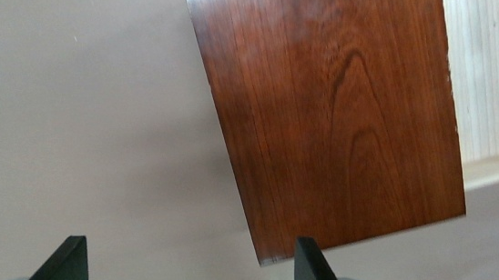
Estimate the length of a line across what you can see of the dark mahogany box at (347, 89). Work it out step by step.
Actual size ≈ 25.3 cm
Edge pixels: (220, 123), (448, 63)
Size in the image = √((448 − 220)² + (123 − 63)²) = 236 px
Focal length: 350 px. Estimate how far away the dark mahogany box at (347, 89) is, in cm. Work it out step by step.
Depth = focal length × actual size / size in the image = 350 × 25.3 / 236 = 37.5 cm
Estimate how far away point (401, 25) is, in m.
0.366
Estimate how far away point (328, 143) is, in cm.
39.7
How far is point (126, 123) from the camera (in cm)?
60.4
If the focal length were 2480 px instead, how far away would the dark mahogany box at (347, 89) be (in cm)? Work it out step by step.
Depth = focal length × actual size / size in the image = 2480 × 25.3 / 236 = 265.9 cm
